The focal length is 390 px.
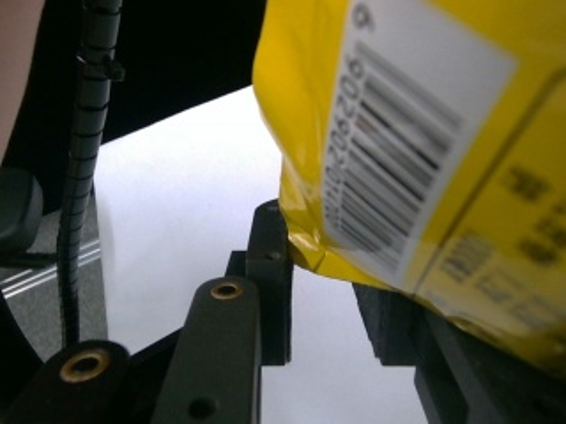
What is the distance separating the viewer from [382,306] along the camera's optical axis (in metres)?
0.08

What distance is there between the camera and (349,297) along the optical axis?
22.5cm

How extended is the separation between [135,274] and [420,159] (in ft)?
0.84

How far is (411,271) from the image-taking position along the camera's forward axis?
63mm

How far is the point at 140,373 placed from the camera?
0.07m

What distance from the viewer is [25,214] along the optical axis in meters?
0.24

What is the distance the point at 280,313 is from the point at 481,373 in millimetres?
40

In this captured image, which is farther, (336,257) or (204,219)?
(204,219)

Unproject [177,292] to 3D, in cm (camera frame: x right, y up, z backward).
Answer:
(-6.8, -5.3, -25.2)

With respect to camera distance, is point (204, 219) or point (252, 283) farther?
point (204, 219)

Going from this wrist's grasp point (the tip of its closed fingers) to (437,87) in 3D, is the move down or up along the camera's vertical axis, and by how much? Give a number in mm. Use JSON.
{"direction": "up", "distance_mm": 21}

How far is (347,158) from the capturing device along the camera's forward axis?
0.192 feet

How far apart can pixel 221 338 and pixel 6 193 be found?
0.26 meters

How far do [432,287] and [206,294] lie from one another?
0.04 m

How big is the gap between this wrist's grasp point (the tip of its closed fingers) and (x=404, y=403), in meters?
0.12

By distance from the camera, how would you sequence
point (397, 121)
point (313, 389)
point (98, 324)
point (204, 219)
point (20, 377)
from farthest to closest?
point (98, 324), point (20, 377), point (204, 219), point (313, 389), point (397, 121)

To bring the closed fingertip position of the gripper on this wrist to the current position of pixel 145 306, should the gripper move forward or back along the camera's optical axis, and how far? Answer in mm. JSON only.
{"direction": "forward", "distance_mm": 139}

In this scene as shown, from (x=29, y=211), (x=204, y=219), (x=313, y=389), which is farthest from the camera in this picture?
(x=204, y=219)

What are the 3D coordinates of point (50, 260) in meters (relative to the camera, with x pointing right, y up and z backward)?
(-0.688, -0.144, -1.146)

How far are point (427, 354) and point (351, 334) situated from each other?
142 mm

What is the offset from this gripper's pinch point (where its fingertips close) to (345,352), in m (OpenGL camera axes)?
(0.022, -0.069, -0.092)

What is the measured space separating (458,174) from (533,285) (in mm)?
21

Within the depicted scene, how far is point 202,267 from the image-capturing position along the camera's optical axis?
0.858 feet

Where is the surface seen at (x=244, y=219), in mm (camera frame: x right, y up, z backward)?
(-27, -6, -281)

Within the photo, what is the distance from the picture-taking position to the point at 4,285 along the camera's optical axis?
1.15 meters

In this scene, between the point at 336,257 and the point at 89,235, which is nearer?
the point at 336,257

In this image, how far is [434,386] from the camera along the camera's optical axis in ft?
0.24
